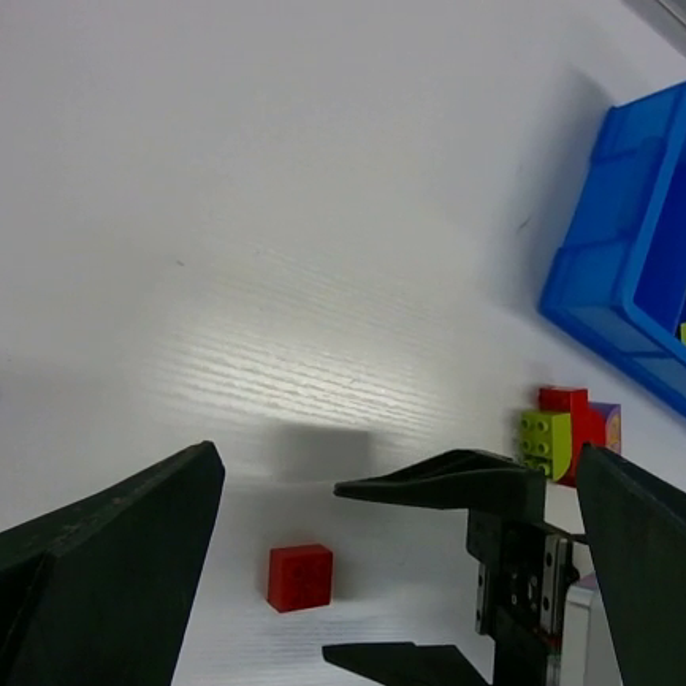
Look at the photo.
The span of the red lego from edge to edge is 0.035 m.
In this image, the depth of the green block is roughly 0.446 m.
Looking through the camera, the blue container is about 0.423 m away.
